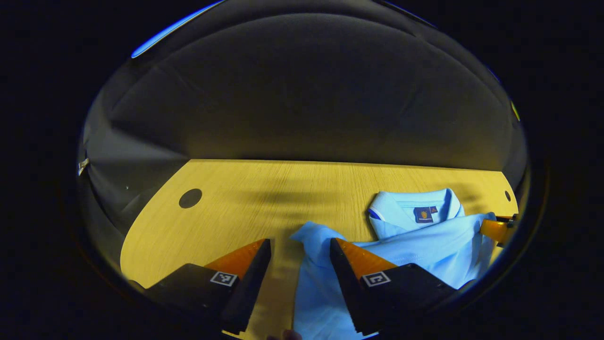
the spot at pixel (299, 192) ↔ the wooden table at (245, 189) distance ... 90 mm
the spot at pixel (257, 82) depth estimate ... 148 mm
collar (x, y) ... (415, 207)
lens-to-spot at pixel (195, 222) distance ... 177 mm
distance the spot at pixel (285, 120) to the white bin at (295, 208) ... not visible
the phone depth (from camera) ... not in this picture
